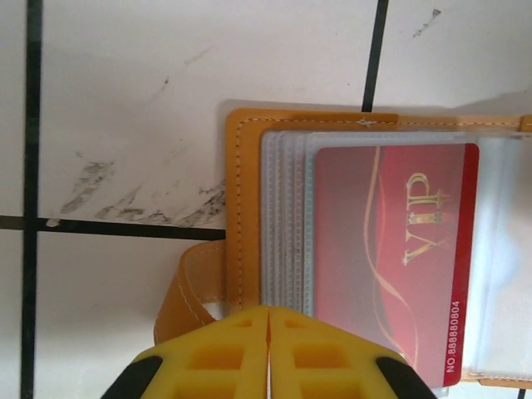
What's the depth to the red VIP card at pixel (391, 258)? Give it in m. around 0.105 m
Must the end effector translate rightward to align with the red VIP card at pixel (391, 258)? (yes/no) yes
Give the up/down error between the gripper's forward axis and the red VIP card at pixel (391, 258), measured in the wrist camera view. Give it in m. 0.009 m up
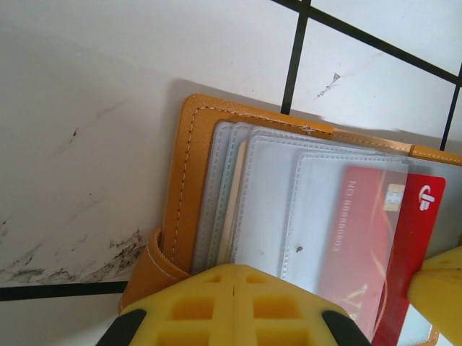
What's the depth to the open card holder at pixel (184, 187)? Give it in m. around 0.086 m
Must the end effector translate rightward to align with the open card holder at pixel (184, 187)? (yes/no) no
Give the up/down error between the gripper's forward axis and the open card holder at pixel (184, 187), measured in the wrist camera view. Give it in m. 0.031 m up
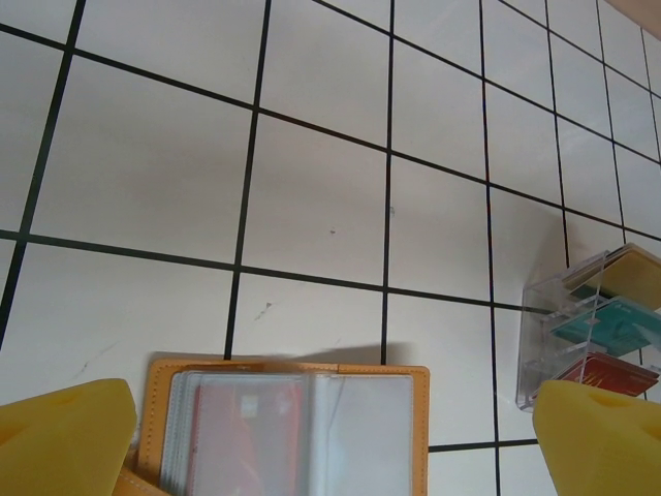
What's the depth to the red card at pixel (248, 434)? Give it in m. around 0.205 m
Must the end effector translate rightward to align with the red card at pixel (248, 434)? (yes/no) no
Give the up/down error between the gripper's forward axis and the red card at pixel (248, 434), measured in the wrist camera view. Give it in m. 0.102 m down
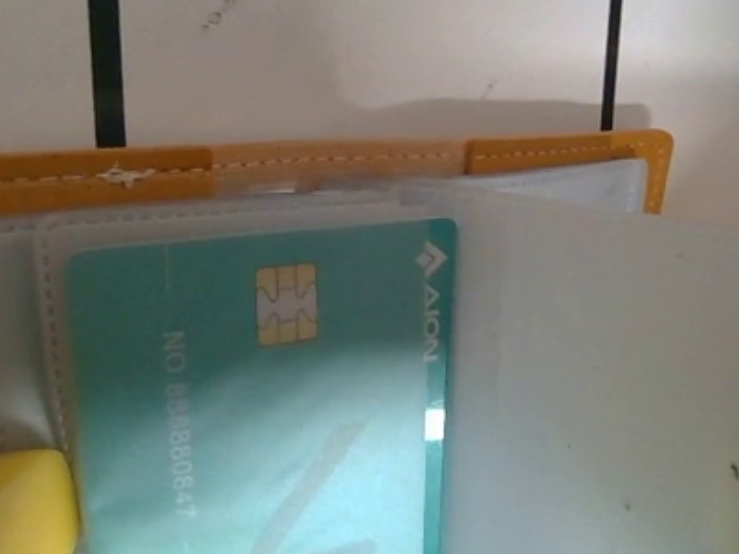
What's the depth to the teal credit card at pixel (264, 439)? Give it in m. around 0.099 m
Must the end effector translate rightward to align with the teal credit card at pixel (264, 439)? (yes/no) no
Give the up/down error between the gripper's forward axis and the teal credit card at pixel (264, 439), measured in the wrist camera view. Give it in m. 0.002 m up
